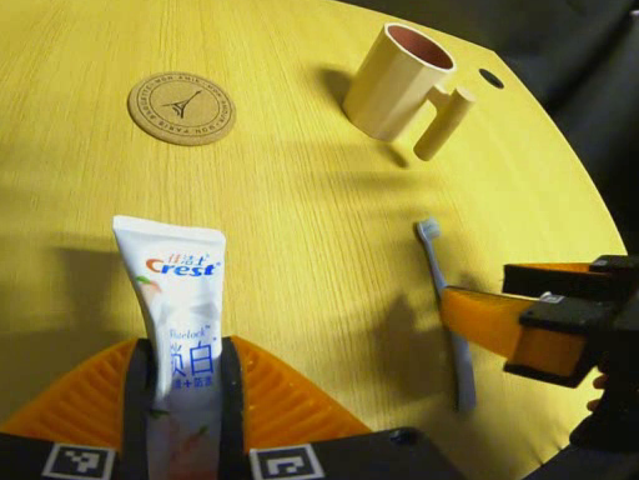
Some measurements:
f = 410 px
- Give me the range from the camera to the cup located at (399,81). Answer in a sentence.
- That's 0.321 m.
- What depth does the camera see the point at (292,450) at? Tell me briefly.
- About 0.077 m from the camera.
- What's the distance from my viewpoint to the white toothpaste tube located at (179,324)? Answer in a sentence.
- I'd say 0.123 m.
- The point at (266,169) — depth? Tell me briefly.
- 0.308 m.
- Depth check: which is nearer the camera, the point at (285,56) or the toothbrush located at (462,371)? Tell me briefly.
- The toothbrush located at (462,371), it seems.
